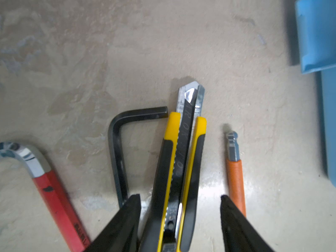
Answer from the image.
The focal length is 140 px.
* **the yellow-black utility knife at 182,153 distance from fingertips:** 3 centimeters
